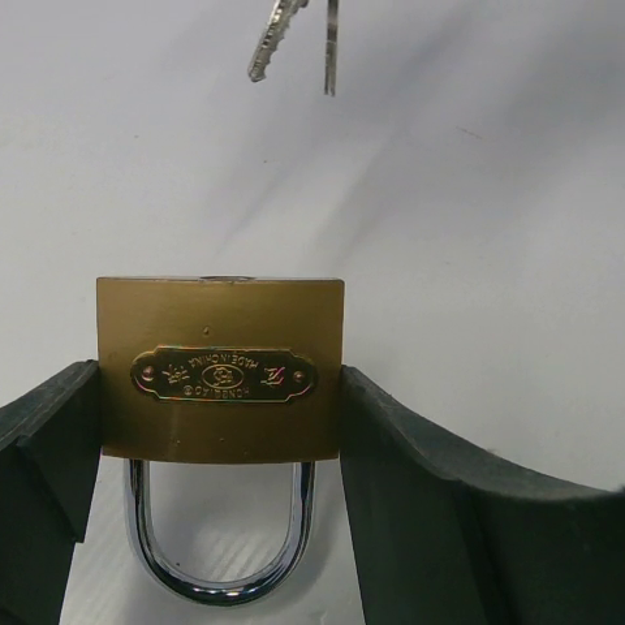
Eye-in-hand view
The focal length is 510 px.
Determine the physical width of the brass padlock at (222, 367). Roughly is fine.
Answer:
6 centimetres.
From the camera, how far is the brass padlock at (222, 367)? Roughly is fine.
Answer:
14 centimetres.
